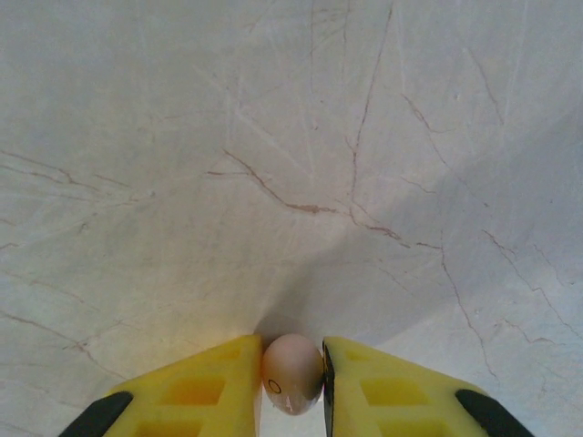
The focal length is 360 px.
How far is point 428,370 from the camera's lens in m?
0.070

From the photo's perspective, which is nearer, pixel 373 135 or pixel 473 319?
pixel 373 135

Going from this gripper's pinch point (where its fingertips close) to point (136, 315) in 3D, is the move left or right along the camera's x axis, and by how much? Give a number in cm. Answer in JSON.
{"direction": "left", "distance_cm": 3.3}

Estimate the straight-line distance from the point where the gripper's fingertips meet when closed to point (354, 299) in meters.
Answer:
0.022

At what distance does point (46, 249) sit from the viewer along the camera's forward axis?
63 millimetres

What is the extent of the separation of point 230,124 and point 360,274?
5.3cm

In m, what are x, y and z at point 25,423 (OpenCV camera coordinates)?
(-0.057, 0.044, 0.077)

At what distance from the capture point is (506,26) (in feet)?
0.252

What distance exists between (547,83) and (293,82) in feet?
0.226

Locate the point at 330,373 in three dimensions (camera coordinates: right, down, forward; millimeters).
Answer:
(9, 33, 77)

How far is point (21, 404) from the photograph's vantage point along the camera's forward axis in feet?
0.245

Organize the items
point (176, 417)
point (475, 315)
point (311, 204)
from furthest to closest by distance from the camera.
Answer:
point (475, 315) > point (311, 204) > point (176, 417)

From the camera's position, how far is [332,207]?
81 mm

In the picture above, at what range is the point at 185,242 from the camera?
7.2 centimetres

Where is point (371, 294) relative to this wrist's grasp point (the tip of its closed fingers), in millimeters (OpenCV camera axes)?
(22, -14, 7)

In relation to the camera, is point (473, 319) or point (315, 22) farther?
point (473, 319)

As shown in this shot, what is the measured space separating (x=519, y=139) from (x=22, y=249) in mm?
115

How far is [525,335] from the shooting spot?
147 mm

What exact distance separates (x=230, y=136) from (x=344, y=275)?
47 mm

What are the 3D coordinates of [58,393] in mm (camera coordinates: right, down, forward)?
(-50, 38, 77)

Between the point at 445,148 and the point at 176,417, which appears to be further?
the point at 445,148

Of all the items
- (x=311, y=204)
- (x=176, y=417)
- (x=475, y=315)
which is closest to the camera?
(x=176, y=417)

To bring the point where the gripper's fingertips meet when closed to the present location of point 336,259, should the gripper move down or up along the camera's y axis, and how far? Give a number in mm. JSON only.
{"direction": "up", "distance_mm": 25}

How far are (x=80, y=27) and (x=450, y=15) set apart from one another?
0.067 m

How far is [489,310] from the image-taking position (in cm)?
12.8

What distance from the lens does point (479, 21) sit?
0.242ft

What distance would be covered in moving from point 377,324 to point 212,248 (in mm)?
59
